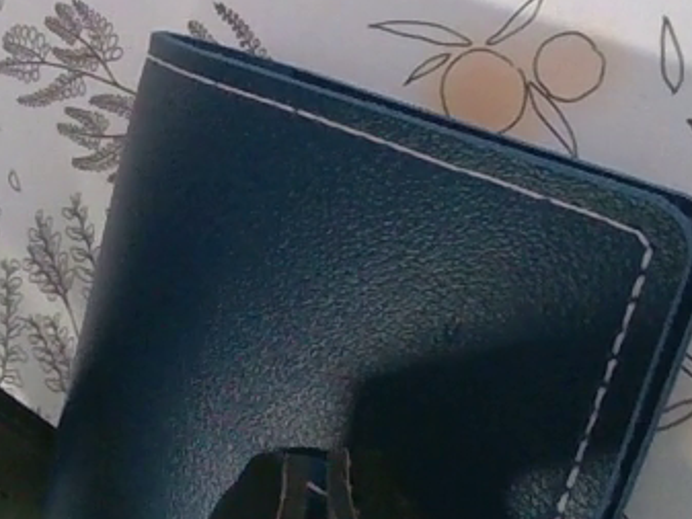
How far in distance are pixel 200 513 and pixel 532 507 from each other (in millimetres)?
44

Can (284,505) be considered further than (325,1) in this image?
No

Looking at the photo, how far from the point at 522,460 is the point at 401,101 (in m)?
0.046

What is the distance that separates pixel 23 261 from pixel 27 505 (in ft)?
0.137

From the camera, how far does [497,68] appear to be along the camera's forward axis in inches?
4.18

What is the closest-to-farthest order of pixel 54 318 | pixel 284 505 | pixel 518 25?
pixel 284 505, pixel 518 25, pixel 54 318

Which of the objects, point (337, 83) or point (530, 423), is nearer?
point (530, 423)

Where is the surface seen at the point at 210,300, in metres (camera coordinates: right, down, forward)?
(-0.018, 0.005, 0.114)

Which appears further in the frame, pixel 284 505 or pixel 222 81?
pixel 222 81

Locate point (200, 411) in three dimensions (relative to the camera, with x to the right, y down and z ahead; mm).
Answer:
(-19, 20, 116)

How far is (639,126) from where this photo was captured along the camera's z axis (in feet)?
0.321

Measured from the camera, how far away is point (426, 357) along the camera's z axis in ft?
0.332

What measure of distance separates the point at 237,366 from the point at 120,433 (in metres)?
0.023

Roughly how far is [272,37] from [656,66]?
0.175 feet

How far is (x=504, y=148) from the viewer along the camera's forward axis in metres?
0.096

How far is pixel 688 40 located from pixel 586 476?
0.048 meters

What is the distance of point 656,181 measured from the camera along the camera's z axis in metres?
0.097

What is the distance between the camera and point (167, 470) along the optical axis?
0.390 ft

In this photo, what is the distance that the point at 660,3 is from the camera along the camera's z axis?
96mm

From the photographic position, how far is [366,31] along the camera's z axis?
0.116 metres

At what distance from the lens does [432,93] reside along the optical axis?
111mm

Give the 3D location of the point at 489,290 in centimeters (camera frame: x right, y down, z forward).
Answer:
(1.6, 0.3, 9.8)

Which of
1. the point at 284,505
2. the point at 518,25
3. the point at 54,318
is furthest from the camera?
the point at 54,318
